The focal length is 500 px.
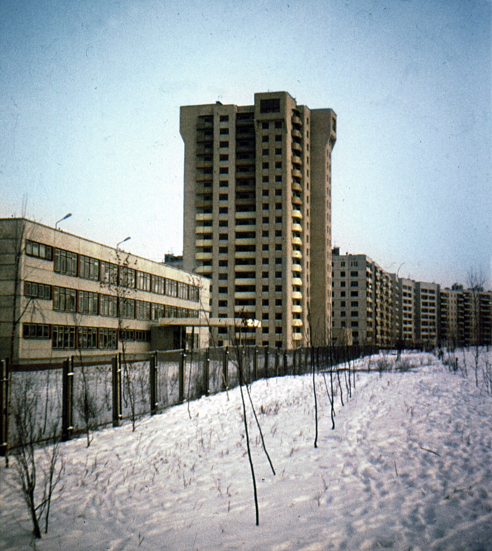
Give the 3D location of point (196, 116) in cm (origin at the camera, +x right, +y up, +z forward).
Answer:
(-788, 2529, 7862)

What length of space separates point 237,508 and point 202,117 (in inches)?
3063

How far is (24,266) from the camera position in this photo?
31000mm

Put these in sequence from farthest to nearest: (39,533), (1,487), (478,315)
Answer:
(478,315) > (1,487) > (39,533)

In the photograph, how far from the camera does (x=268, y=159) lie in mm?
75125

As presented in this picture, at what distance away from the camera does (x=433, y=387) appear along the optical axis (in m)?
15.6

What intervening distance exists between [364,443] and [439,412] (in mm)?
3144

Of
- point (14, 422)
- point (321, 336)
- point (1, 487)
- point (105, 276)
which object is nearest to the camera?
point (1, 487)

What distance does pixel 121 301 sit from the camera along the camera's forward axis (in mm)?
41531

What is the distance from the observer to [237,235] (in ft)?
252

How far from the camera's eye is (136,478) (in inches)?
293

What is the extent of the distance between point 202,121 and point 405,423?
74.3 metres

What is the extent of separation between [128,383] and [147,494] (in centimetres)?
555

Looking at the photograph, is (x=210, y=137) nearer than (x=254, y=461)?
No

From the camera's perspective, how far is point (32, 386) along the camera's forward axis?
13664 mm

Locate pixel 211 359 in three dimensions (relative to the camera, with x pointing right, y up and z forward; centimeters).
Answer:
(-117, -291, 1709)

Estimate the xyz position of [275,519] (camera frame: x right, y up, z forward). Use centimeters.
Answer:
(34, -283, 575)

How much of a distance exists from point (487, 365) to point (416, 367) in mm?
7737

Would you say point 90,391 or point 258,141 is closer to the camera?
point 90,391

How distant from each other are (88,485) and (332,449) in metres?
3.95

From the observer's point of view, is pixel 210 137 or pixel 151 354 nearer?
pixel 151 354

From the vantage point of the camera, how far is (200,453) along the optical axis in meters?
8.72

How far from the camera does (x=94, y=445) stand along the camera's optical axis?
9242mm
